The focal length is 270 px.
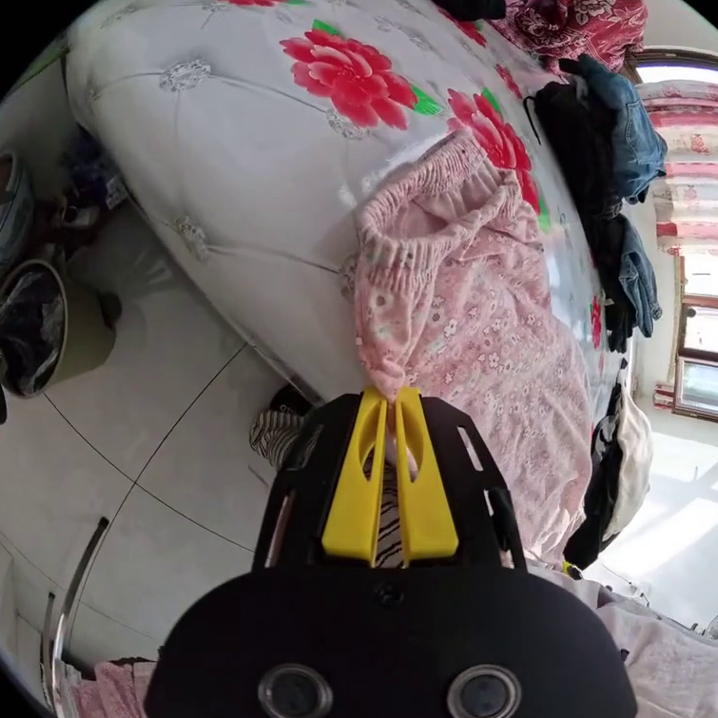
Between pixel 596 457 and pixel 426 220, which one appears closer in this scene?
pixel 426 220

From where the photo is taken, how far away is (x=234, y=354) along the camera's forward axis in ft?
2.78

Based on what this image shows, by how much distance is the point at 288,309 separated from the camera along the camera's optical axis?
153 mm

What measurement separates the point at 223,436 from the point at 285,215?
0.88m

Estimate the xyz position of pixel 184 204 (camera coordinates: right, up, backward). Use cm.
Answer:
(-10.1, 8.9, -12.3)

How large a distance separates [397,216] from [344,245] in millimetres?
39

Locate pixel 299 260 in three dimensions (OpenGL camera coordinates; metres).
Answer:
(-0.034, 0.054, -0.142)

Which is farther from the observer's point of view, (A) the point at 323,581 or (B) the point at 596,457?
(B) the point at 596,457

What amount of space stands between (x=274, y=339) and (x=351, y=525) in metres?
0.14

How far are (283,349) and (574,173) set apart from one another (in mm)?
614

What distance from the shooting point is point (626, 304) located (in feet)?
1.61

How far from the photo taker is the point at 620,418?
69.4 centimetres

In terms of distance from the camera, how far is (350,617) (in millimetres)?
37

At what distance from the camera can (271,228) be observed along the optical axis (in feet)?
0.44

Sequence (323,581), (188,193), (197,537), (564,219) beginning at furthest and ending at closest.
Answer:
(197,537) > (564,219) > (188,193) > (323,581)

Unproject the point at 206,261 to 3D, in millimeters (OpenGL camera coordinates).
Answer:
(-92, 60, -144)

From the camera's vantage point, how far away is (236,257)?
0.14m

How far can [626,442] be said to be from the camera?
0.64m

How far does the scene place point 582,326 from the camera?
16.56 inches

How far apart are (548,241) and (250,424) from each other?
3.136 feet

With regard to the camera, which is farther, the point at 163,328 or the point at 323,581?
the point at 163,328

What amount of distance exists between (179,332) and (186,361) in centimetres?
9.6

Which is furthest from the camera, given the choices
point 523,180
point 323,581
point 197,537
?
point 197,537
